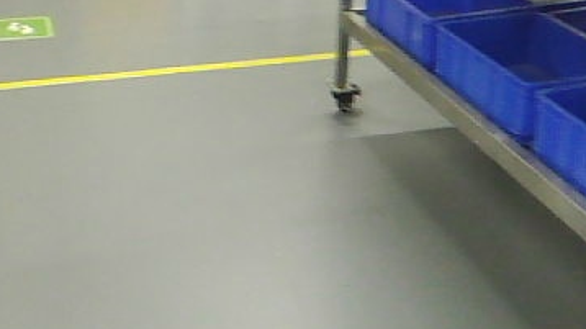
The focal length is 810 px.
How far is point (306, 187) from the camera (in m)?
2.47
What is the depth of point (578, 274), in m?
2.12
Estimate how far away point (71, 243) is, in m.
2.21
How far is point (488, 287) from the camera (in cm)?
207.2
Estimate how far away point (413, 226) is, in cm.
224.9
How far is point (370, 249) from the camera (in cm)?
213.9
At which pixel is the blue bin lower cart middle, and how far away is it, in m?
(514, 56), 2.280 m
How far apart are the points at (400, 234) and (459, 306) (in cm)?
24.8
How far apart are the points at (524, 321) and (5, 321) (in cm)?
124.2
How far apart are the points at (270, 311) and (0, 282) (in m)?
0.70
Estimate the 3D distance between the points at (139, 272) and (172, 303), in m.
0.15
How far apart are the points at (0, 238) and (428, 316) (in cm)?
117.4
